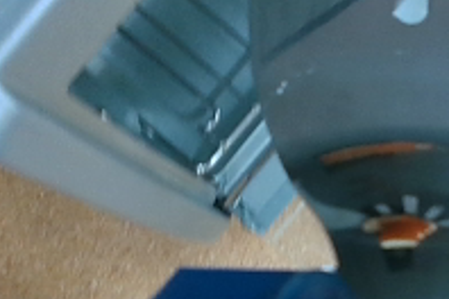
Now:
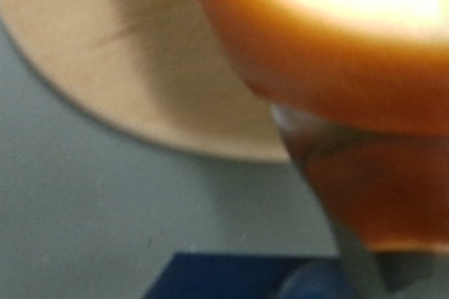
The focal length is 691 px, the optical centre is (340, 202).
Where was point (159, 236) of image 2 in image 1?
out of view
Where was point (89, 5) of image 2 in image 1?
out of view
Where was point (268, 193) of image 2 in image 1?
out of view
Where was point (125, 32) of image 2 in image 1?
out of view
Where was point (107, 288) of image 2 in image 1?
out of view
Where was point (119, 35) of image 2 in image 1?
out of view
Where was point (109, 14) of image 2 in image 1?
out of view
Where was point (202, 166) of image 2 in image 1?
out of view
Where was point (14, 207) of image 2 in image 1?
out of view
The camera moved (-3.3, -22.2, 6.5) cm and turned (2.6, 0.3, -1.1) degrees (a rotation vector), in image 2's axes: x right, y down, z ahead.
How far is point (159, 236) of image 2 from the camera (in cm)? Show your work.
In image 1: out of view, so can't triangulate
Depth by eye ≈ 13.9 cm
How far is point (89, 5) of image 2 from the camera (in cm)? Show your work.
In image 1: out of view, so can't triangulate
Depth by eye ≈ 13.7 cm
